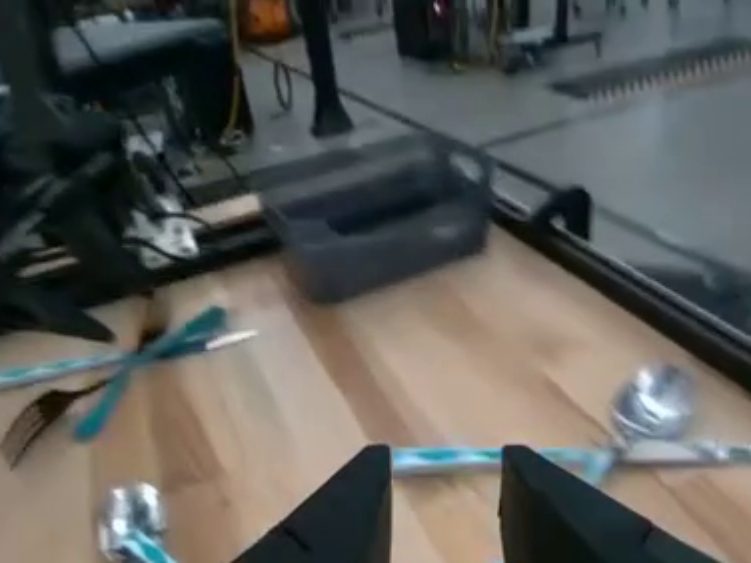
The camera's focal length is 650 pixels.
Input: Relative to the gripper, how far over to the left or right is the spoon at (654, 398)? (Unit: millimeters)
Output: Roughly 149 mm to the right.
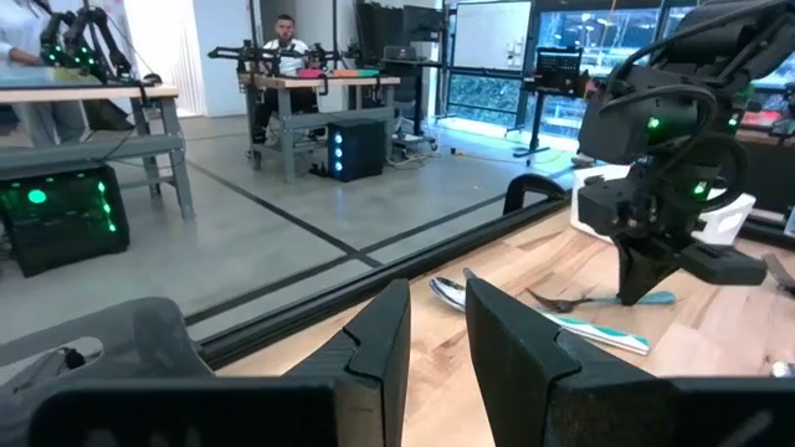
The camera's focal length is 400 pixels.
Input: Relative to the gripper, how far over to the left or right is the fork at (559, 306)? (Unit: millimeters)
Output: Roughly 152 mm to the right.
